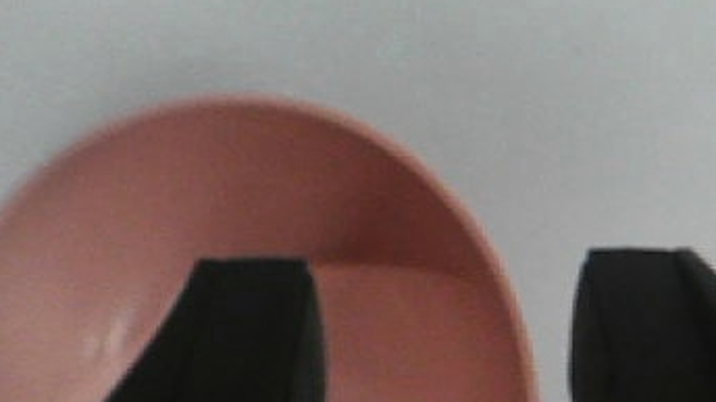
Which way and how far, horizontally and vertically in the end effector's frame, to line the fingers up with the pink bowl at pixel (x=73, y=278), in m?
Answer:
0.088 m to the left / 0.069 m down.
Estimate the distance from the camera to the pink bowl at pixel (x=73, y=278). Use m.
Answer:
0.250 m.
